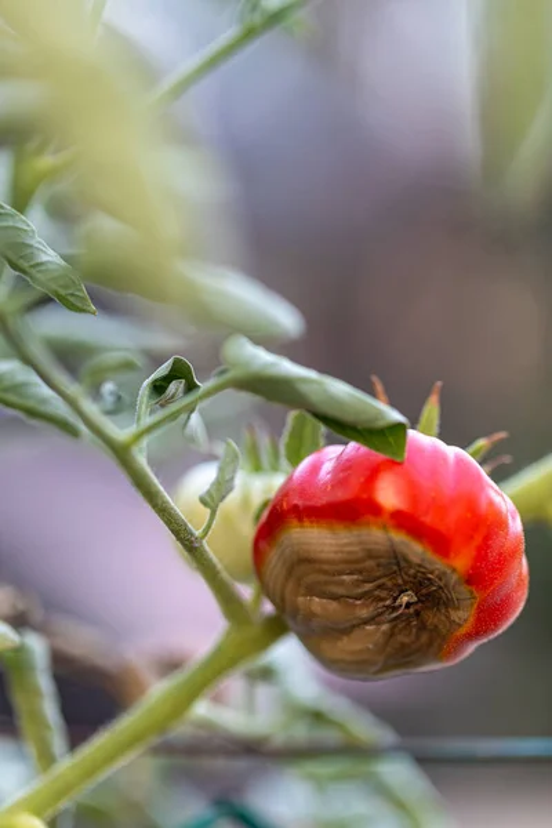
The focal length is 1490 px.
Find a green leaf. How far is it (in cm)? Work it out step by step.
Pixel: (185, 286)
Edges: (83, 244), (301, 330)
Size in pixels = sqrt((301 - 83)^2 + (330 - 244)^2) = 234 px
Real size ≈ 6.4 cm
Depth = focal length * real size / size in pixels = 1490 * 6.4 / 234 = 40.8 cm
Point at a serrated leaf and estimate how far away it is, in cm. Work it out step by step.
Pixel: (316, 396)
Edges: (222, 351), (405, 440)
Size in pixels = sqrt((405 - 222)^2 + (440 - 351)^2) = 203 px
Real size ≈ 3.9 cm
Depth = focal length * real size / size in pixels = 1490 * 3.9 / 203 = 28.6 cm
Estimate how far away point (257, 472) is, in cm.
38.1
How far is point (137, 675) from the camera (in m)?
0.494
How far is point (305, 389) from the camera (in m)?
0.280
